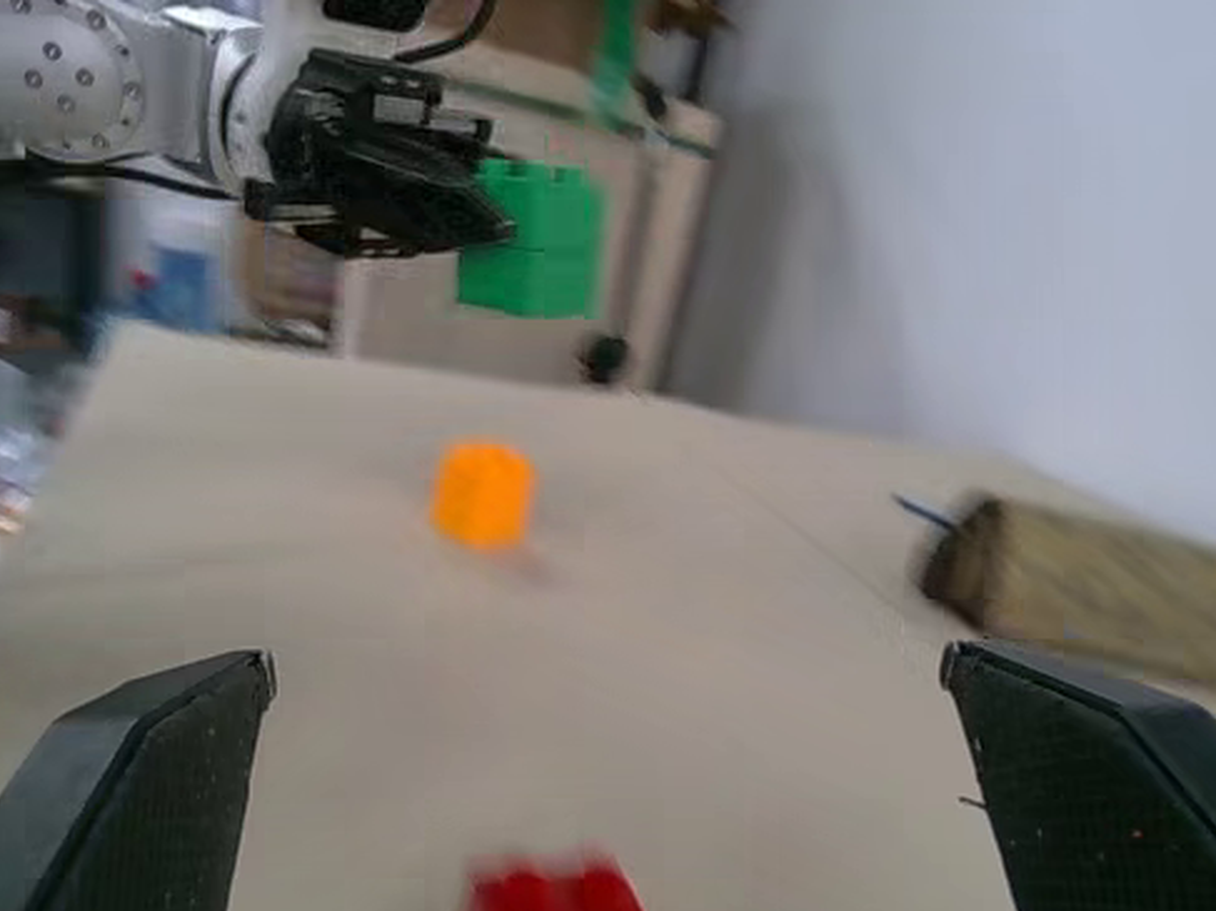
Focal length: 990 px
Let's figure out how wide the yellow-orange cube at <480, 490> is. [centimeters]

4.4 cm.

